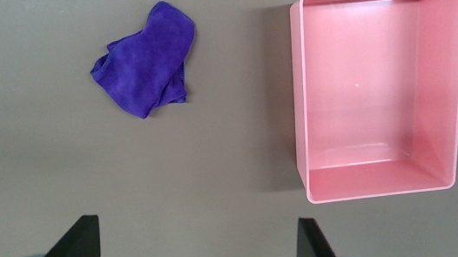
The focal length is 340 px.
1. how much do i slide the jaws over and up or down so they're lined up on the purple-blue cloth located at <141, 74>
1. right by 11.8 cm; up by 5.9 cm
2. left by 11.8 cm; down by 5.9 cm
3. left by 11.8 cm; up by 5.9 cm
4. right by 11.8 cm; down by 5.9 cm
3. left by 11.8 cm; up by 5.9 cm
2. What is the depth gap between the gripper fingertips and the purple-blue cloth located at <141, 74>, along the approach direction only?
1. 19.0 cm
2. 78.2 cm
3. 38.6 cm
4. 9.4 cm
3. 38.6 cm
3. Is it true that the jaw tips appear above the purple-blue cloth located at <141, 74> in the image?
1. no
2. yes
1. no
